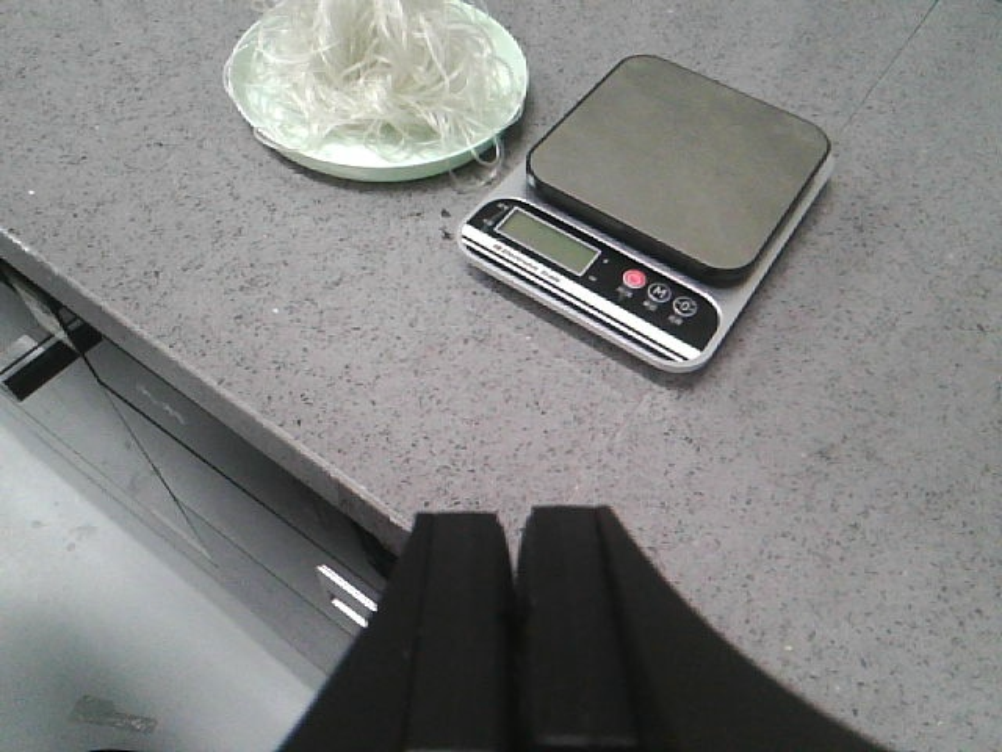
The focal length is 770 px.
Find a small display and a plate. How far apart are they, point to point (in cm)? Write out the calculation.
Small display: pixel (520, 226), depth: about 41.0 cm
Plate: pixel (342, 157), depth: about 44.7 cm
Difference across the image: about 11.2 cm
Depth difference = 44.7 - 41.0 = 3.7 cm
Straight-line distance = sqrt(difference across the image^2 + depth difference^2) = sqrt(11.2^2 + 3.7^2) = 11.8 cm
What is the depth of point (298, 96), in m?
0.46
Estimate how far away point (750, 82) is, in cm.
53.7
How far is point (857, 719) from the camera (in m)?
0.30
